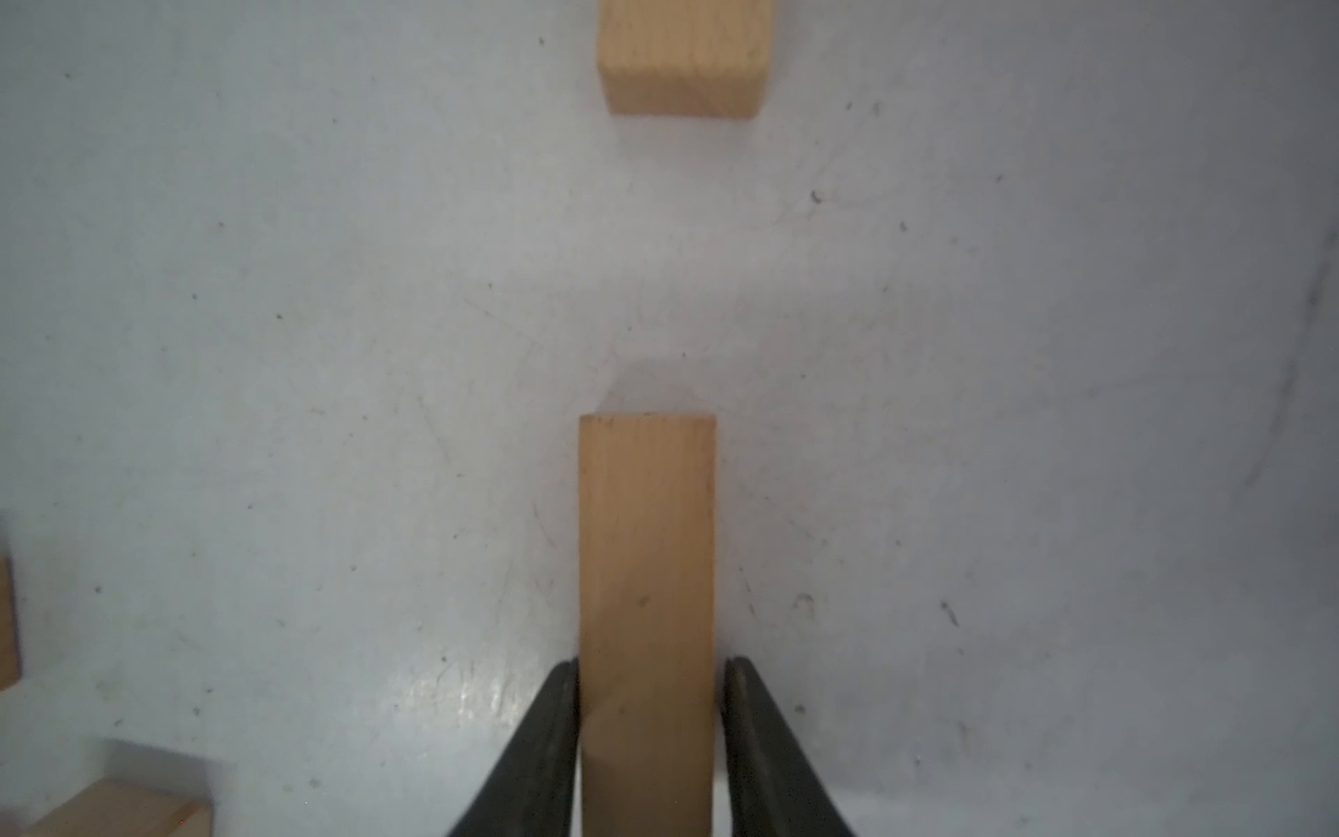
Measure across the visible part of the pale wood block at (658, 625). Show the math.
Physical span ≈ 2.3 cm
Edge pixels: (580, 625), (713, 625)
Span in the image = 713 - 580 = 133 px
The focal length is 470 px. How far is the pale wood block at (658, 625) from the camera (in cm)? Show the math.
Distance = focal length × physical span / span in the image = 470 × 2.3 / 133 = 8.1 cm
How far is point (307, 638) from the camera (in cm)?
10.1
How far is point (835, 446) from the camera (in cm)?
9.2
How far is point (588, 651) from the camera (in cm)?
8.3
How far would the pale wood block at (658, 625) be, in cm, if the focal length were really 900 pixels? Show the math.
Distance = focal length × physical span / span in the image = 900 × 2.3 / 133 = 15.6 cm
